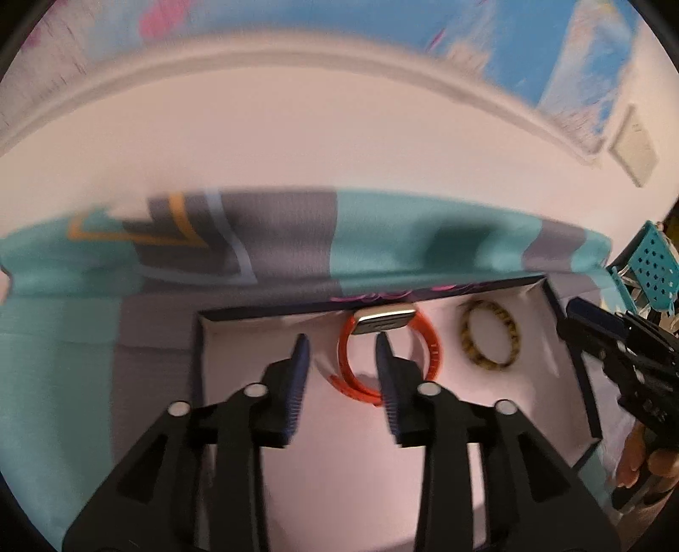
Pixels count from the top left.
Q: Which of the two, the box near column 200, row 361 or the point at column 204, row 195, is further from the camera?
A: The point at column 204, row 195 is deeper.
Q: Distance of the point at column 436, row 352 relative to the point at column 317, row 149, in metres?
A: About 0.152m.
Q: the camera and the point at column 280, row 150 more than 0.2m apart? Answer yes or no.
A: No.
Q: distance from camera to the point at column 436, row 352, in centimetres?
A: The point at column 436, row 352 sits about 15.2cm away.
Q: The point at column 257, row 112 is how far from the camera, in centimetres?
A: About 12.9cm from the camera.
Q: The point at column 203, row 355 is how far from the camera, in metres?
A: Roughly 0.134m.
